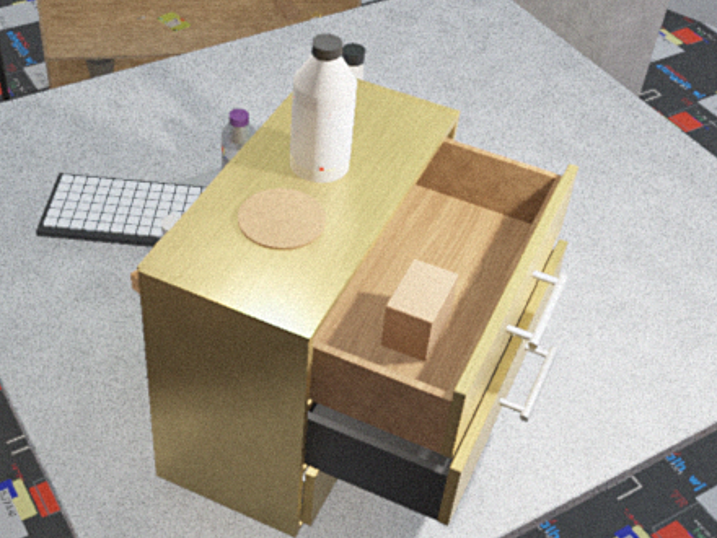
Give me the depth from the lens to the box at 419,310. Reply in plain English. Estimated at 1.08 metres.
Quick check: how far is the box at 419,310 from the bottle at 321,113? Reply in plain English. ~0.22 metres
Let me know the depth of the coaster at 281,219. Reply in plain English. That's 1.08 metres.
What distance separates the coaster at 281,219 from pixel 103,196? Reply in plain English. It's about 0.57 metres.
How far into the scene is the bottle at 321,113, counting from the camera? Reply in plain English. The bottle at 321,113 sits about 1.07 metres away.
